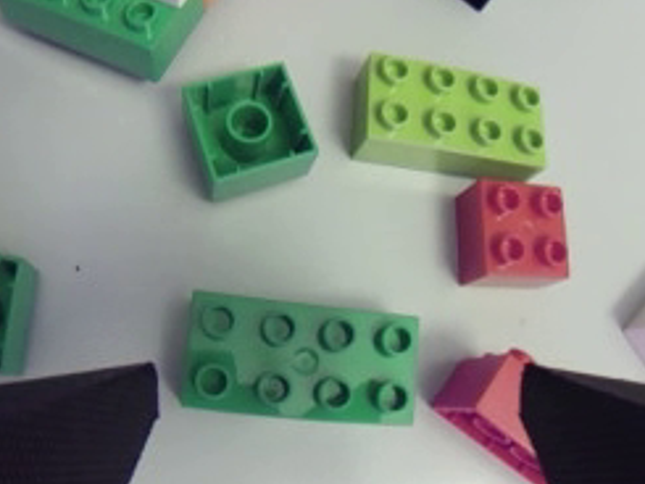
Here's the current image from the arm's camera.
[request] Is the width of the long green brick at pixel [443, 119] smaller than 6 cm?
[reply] Yes
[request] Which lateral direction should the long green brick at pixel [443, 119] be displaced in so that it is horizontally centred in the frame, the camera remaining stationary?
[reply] Left
